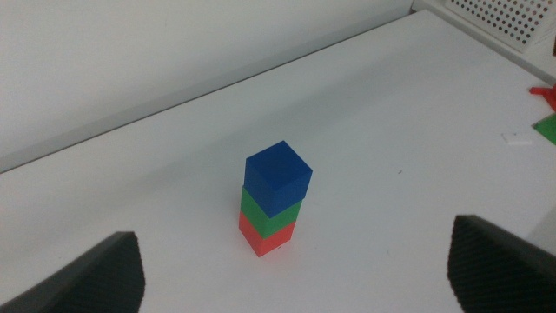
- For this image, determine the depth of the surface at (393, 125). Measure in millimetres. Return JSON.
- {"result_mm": 662}
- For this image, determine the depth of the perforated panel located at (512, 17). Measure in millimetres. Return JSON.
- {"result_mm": 852}
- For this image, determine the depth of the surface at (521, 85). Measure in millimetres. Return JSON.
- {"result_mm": 778}
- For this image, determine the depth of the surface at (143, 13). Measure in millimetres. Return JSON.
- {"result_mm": 557}
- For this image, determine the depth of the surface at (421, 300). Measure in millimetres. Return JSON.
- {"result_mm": 473}
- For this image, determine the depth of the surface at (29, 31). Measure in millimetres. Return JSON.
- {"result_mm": 481}
